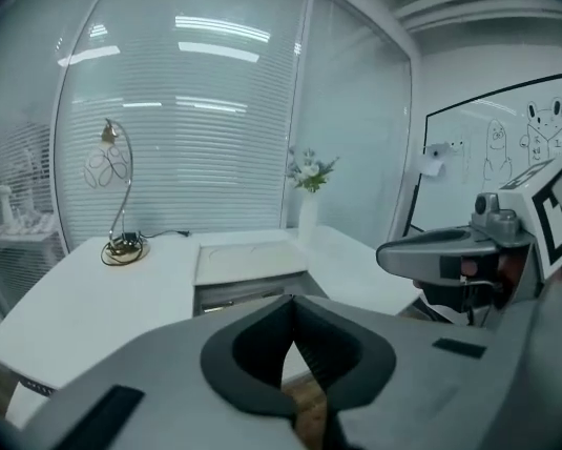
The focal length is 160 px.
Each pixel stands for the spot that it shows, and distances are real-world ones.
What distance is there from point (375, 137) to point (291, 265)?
40.69 inches

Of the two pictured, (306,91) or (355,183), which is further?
(355,183)

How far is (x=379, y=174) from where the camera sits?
0.976 meters

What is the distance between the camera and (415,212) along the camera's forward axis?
0.975 metres

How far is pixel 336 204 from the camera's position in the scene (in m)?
0.912

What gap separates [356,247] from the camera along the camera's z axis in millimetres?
647

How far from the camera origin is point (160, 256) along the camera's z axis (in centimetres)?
46.2

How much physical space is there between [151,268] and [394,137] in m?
1.554

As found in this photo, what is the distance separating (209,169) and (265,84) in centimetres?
43.9

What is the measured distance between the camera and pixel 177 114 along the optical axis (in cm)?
47.0

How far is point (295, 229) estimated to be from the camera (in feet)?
2.616

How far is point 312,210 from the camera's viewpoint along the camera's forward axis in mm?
593

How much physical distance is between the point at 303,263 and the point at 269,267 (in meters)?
0.079

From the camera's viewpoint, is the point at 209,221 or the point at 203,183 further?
the point at 209,221

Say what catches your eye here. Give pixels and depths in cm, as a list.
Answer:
- container [249, 277]: 30.6 cm

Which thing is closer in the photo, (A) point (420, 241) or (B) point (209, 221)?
(A) point (420, 241)

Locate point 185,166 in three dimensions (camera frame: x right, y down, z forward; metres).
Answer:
(-0.378, -0.225, 0.555)

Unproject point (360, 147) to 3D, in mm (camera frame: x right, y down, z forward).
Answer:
(487, -476, 840)
